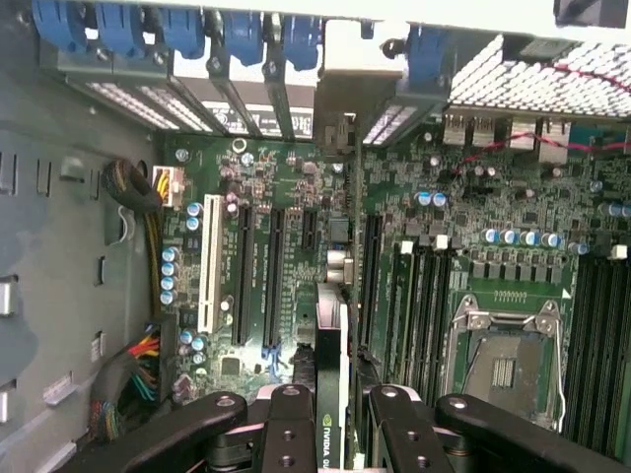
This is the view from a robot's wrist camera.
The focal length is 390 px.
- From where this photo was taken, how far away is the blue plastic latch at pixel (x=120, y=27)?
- Close to 12 centimetres.
